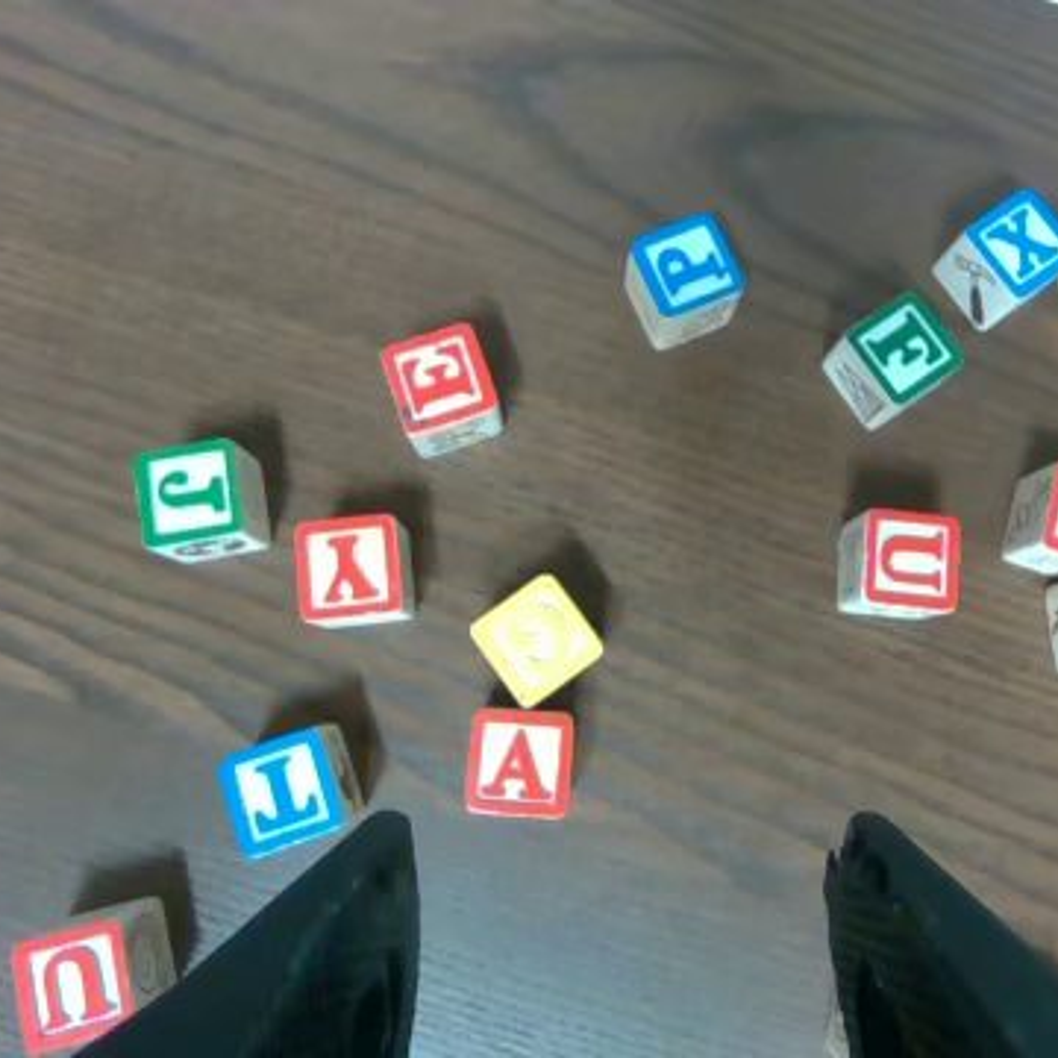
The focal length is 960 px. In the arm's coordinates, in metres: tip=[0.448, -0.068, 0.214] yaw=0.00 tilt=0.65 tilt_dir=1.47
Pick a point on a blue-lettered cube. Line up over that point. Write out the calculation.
Blue-lettered cube: pixel (1012, 251)
Where the gripper would land: (559, 768)
Offset right in the picture ≈ 0.145 m
Offset up in the picture ≈ 0.168 m
Picture right, in the arm's axes = (cos(yaw), sin(yaw)) = (cos(0.00), sin(0.00)) = (1.000, 0.000)
Picture up, in the arm's axes = (-sin(yaw), cos(yaw)) = (0.000, 1.000)
Move = offset right × picture right + offset up × picture up = 0.145 × (1.000, 0.000) + 0.168 × (0.000, 1.000) = (0.145, 0.168) m
New position = tip + move = (0.448, -0.068) + (0.145, 0.168) = (0.593, 0.100) m
Distance to move = √(0.145² + 0.168²) = 0.222 m
Lined up before the move (within 0.02 m)? 0.222 ≥ 0.02, so no
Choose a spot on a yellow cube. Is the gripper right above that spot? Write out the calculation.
Yellow cube: pixel (536, 636)
Where the gripper would land: (559, 768)
Offset right in the picture ≈ -0.008 m
Offset up in the picture ≈ 0.038 m
Picture right, in the arm's axes = (cos(yaw), sin(yaw)) = (cos(0.00), sin(0.00)) = (1.000, 0.000)
Picture up, in the arm's axes = (-sin(yaw), cos(yaw)) = (0.000, 1.000)
Move = offset right × picture right + offset up × picture up = -0.008 × (1.000, 0.000) + 0.038 × (0.000, 1.000) = (-0.008, 0.038) m
New position = tip + move = (0.448, -0.068) + (-0.008, 0.038) = (0.440, -0.030) m
Distance to move = √((-0.008)² + 0.038²) = 0.039 m
Lined up (within 0.02 m)? 0.039 ≥ 0.02, so no
